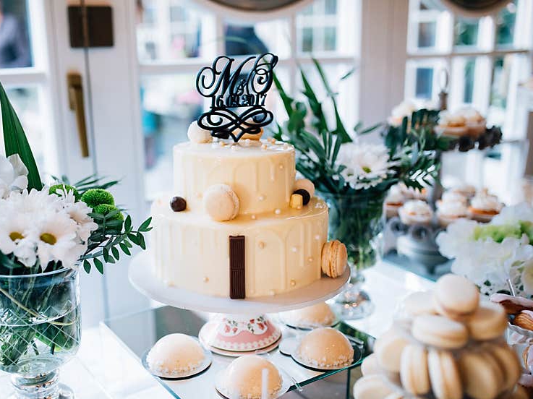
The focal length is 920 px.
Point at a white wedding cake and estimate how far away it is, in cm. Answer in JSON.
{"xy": [243, 216], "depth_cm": 115.3}
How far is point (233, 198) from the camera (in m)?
1.12
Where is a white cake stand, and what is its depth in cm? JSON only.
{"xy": [233, 313], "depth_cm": 111.3}
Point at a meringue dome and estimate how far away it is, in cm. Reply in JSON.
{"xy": [175, 355], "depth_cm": 117.0}
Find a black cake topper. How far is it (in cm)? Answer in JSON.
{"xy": [236, 96], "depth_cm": 119.3}
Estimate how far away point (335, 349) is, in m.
1.19
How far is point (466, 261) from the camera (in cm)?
118.5
